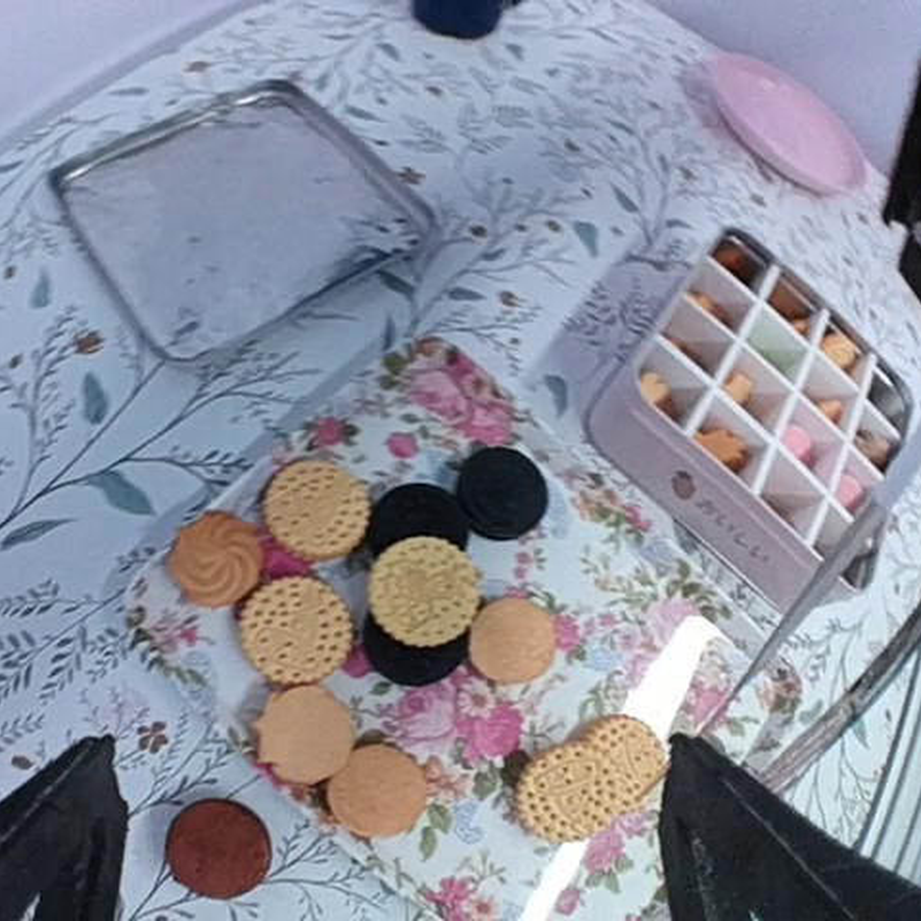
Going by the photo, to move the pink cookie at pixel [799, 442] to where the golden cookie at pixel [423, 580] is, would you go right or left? left
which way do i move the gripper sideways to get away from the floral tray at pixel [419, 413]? left
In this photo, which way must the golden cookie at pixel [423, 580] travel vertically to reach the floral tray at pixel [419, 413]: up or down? up
